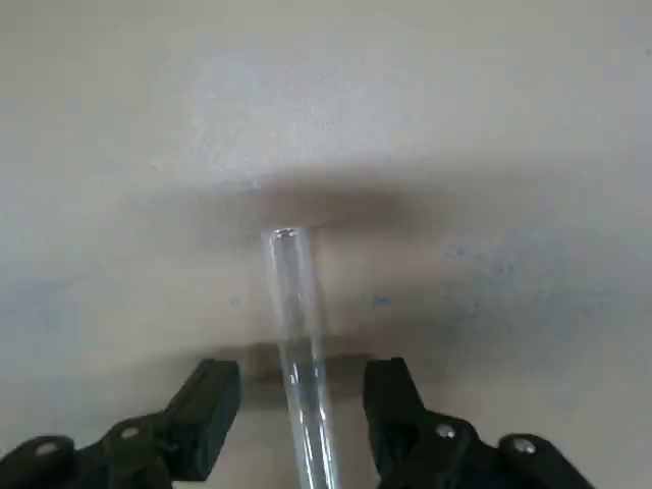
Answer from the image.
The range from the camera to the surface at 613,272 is 16.1 centimeters.
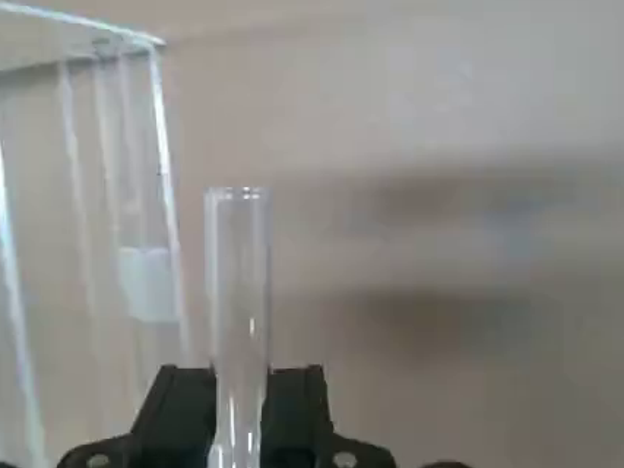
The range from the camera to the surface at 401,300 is 31.9 centimeters.
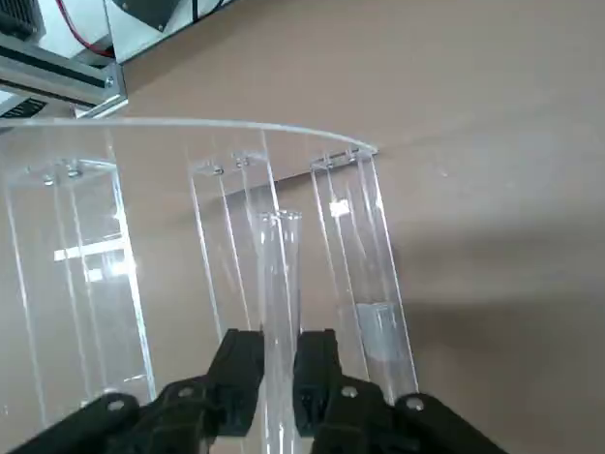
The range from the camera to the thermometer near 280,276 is 16.5 centimeters.
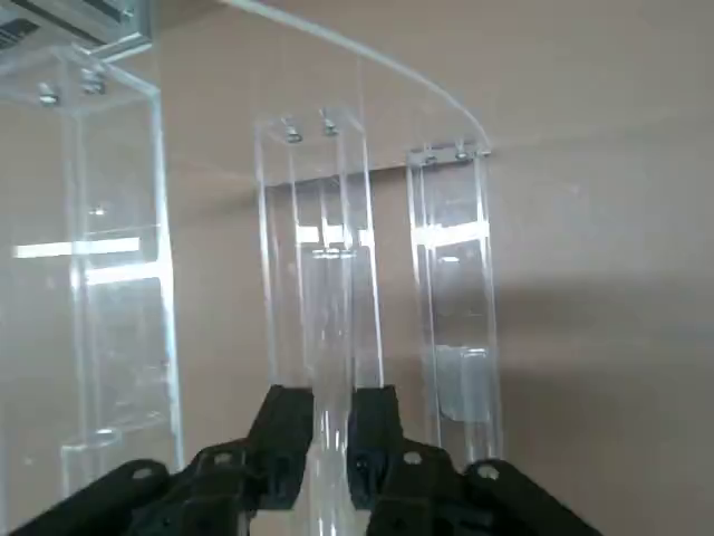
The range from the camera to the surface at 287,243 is 31.0 centimeters.
